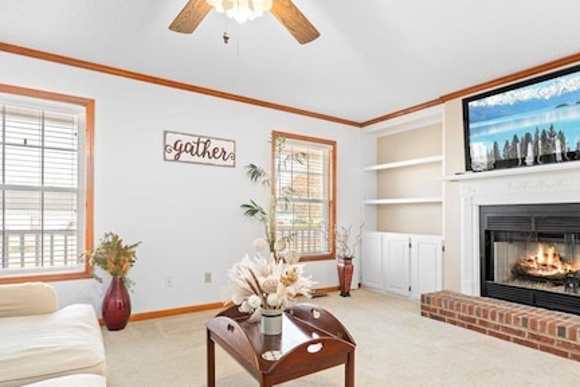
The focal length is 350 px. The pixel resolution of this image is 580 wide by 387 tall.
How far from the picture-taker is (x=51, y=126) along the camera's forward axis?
3633mm

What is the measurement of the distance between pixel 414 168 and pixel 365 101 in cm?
124

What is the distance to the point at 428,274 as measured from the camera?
4269 mm

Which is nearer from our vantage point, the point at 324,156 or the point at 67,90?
the point at 67,90

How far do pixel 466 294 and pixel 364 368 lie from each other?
6.32 feet

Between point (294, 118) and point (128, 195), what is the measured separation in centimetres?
233

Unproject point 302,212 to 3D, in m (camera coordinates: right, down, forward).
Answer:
(0.21, 0.30, 5.05)

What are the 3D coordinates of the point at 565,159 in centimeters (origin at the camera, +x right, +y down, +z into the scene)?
(249, -30, 305)

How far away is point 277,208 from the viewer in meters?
4.77

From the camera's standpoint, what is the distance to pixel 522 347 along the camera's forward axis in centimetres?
277

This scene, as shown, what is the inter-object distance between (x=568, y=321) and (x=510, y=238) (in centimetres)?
109

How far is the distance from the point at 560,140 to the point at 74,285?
15.5ft

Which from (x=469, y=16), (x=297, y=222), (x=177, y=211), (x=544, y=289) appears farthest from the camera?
(x=297, y=222)

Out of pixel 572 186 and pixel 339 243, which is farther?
pixel 339 243

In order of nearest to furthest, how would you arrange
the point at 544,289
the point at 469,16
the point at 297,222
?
1. the point at 469,16
2. the point at 544,289
3. the point at 297,222

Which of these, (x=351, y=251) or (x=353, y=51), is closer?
(x=353, y=51)

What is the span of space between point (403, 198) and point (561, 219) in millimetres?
2221

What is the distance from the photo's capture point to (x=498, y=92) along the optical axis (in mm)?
3586

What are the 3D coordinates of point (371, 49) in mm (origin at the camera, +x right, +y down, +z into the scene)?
(723, -1239, 3154)

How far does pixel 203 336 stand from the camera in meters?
3.23

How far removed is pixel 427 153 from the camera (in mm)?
4884

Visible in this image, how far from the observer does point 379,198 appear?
562cm

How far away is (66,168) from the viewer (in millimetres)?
3661
